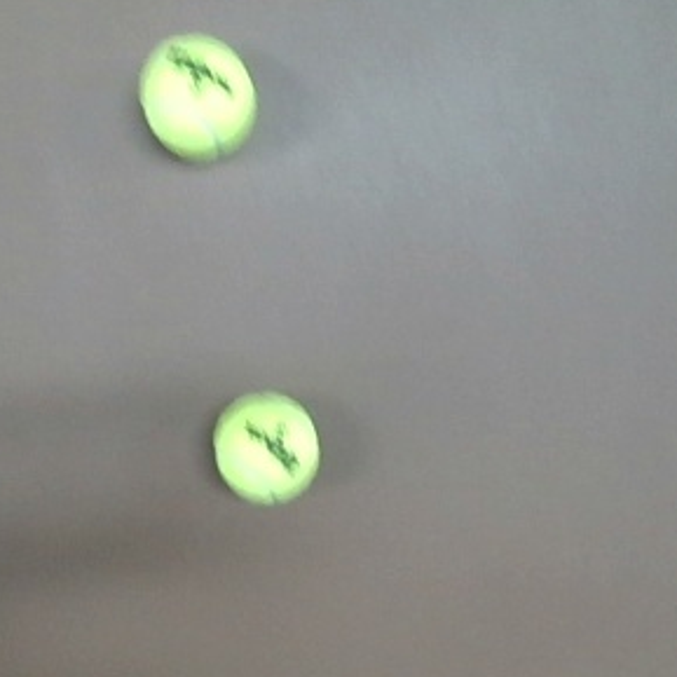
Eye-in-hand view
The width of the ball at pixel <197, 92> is 6.7 cm.
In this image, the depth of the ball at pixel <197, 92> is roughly 53.5 cm.
